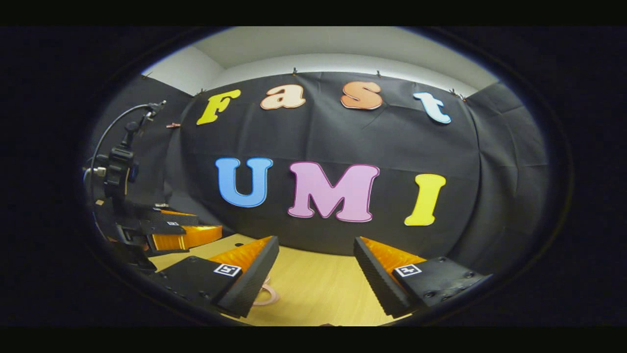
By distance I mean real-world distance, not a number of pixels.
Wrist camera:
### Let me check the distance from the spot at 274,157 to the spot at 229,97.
572 millimetres

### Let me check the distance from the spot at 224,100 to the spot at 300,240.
1015 millimetres

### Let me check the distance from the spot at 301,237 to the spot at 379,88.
949 millimetres

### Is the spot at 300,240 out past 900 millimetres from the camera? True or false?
False

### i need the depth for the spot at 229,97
592 millimetres

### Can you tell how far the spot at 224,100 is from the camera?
587 millimetres

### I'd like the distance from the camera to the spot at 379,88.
512 millimetres

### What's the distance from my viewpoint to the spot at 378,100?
528 millimetres

